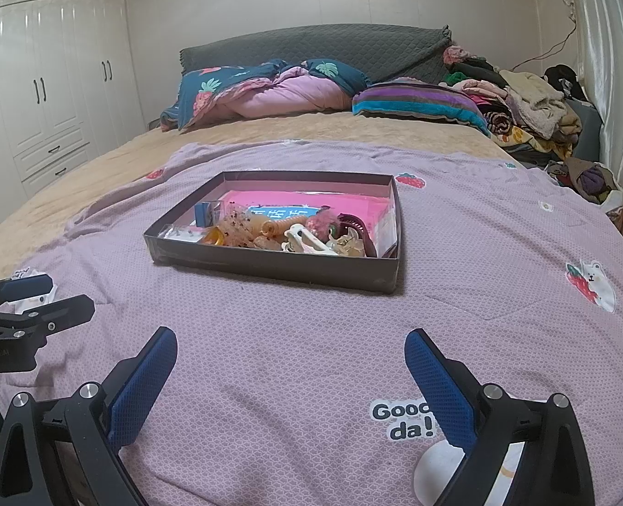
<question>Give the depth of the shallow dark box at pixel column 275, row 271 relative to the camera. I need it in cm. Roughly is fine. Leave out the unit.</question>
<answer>28</answer>
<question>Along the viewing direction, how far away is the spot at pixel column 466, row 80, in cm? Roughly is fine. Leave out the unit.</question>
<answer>126</answer>
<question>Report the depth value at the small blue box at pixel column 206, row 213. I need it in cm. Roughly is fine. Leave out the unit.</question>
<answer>32</answer>
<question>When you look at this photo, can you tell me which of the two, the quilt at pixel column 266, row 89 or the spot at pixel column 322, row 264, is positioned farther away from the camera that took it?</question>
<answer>quilt at pixel column 266, row 89</answer>
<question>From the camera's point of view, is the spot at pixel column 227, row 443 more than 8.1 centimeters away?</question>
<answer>Yes</answer>
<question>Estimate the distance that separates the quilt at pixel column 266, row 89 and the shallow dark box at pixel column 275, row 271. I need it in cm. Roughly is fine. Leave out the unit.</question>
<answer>125</answer>
